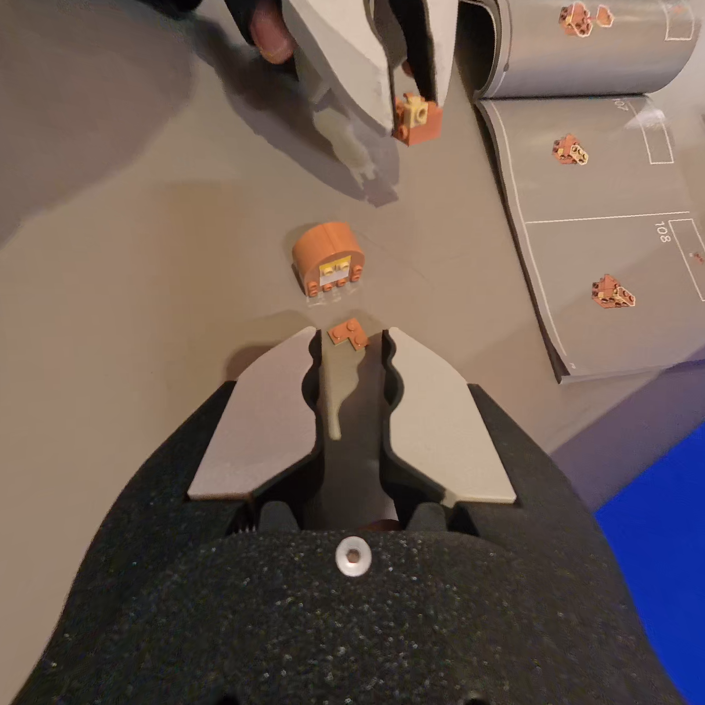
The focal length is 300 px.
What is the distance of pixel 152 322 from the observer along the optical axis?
14.8 cm

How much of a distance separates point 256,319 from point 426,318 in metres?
0.090

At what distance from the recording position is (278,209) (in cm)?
16.9

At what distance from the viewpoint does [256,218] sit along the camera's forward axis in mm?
167

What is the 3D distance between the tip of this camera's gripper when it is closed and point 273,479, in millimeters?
89

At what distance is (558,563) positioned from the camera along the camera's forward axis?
53mm

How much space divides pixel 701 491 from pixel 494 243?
14.3 centimetres

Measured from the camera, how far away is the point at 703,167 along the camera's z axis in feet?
0.664

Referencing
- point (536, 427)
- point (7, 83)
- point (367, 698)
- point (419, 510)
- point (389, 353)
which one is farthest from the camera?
point (7, 83)

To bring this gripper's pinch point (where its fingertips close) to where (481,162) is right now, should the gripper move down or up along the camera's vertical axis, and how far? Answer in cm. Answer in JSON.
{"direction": "up", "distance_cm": 11.2}

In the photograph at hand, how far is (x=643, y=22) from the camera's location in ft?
0.573

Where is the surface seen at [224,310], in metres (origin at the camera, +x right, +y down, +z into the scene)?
(-0.066, -0.022, 0.153)

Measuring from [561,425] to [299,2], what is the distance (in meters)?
0.209

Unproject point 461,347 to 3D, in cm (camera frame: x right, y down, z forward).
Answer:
(5.9, -0.2, 15.9)

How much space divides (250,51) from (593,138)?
9.13 inches

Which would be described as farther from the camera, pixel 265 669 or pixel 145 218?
pixel 145 218

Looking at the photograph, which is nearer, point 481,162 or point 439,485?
point 439,485

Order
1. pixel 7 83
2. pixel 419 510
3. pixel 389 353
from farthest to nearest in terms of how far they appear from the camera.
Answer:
pixel 7 83
pixel 389 353
pixel 419 510

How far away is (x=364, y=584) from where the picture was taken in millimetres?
47

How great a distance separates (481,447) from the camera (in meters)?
0.074

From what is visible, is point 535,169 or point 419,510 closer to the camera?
point 419,510

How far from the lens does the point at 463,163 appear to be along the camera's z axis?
18.8 cm

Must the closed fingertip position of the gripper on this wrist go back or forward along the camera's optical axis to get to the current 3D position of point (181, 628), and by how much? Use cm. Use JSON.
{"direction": "back", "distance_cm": 10.2}

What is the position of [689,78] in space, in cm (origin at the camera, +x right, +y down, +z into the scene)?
(25.4, -20.7, 22.3)

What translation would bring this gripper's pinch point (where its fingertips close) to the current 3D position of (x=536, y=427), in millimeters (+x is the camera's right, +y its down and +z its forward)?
(95, 48, 8)

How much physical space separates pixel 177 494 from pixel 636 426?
0.684ft

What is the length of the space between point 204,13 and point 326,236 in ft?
0.683
